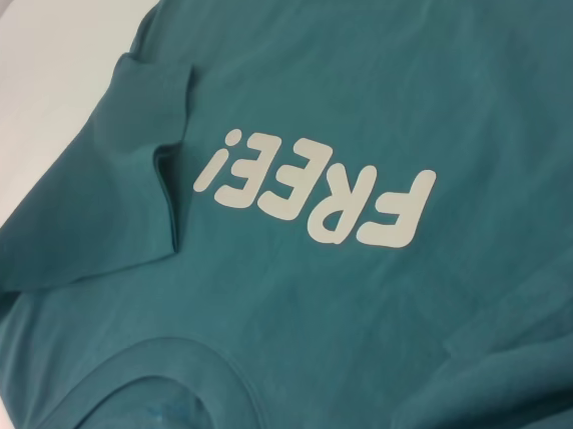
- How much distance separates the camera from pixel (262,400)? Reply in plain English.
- Looking through the camera, pixel (262,400) is about 12.4 inches away.
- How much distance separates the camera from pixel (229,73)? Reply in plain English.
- Looking through the camera, pixel (229,73) is about 18.0 inches away.
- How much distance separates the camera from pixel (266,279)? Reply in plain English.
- Looking through the camera, pixel (266,279) is about 13.8 inches away.
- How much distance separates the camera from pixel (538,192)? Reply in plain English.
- Looking through the camera, pixel (538,192) is about 11.1 inches away.
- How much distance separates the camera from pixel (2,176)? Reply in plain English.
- Looking through the camera, pixel (2,176) is about 23.2 inches away.
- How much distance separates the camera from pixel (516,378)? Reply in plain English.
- Looking through the camera, pixel (516,378) is about 10.0 inches away.
